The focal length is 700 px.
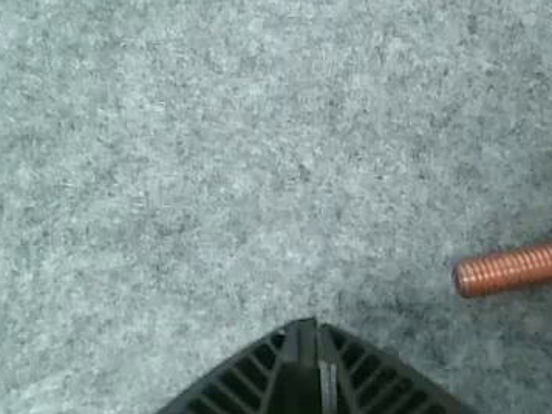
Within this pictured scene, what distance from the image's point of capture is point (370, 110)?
0.183 m

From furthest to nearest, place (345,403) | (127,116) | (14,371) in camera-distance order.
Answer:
1. (127,116)
2. (14,371)
3. (345,403)

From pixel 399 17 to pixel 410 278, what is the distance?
7.5 centimetres

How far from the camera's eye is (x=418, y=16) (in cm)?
19.2

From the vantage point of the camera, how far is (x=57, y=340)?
6.58 inches

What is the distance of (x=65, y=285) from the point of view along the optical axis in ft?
0.565

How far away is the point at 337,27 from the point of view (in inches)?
7.57

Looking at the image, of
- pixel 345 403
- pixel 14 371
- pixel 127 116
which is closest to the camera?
pixel 345 403

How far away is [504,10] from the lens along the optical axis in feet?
0.626

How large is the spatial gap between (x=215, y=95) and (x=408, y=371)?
0.337 ft

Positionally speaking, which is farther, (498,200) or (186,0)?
(186,0)

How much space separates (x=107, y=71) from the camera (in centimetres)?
19.1

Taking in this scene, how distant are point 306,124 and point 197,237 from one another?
0.133ft

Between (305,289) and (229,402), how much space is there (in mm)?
65

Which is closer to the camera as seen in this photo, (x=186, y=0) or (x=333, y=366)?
(x=333, y=366)

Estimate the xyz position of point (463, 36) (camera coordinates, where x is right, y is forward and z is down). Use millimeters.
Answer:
(51, 189, -47)

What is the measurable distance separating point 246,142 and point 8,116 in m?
0.061

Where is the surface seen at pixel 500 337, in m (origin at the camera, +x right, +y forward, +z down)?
(0.053, 0.160, 0.031)

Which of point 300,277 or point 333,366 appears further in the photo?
point 300,277

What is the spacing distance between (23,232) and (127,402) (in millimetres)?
50

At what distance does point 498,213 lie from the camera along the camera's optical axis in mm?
170

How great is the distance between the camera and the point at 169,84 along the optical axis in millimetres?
189

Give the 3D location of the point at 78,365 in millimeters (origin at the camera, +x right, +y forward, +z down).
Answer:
(-44, 165, 36)
